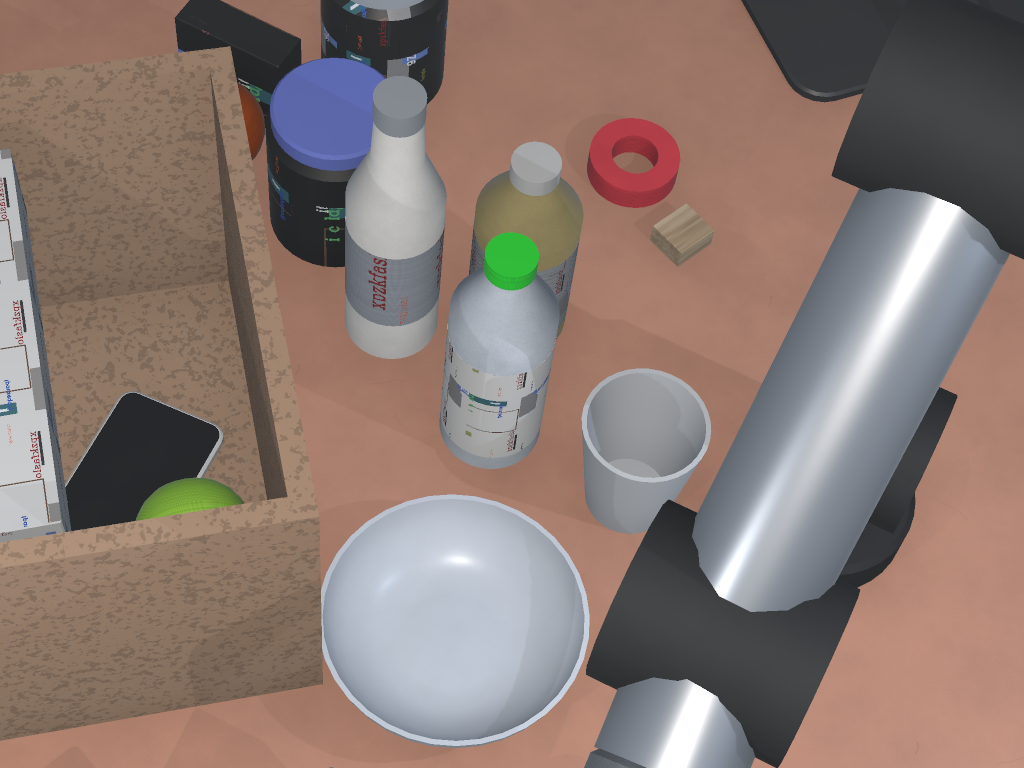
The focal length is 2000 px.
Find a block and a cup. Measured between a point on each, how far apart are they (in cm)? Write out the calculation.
Block: pixel (682, 235), depth ≈ 133.4 cm
Cup: pixel (640, 443), depth ≈ 124.6 cm
Difference across the image ≈ 14.0 cm
Depth difference = 133.4 - 124.6 = 8.8 cm
Straight-line distance = √(difference across the image² + depth difference²) = √(14.0² + 8.8²) = 16.5 cm
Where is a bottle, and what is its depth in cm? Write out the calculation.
Pixel: (394, 229)
Opposite edges: (345, 217), (444, 217)
Size in pixels = 444 - 345 = 99 px
Physical size ≈ 5.8 cm
Depth = focal length · physical size / size in pixels = 2000 · 5.8 / 99 = 117.2 cm
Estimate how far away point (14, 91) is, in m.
1.101
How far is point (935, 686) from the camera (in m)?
1.201
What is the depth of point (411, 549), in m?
1.205
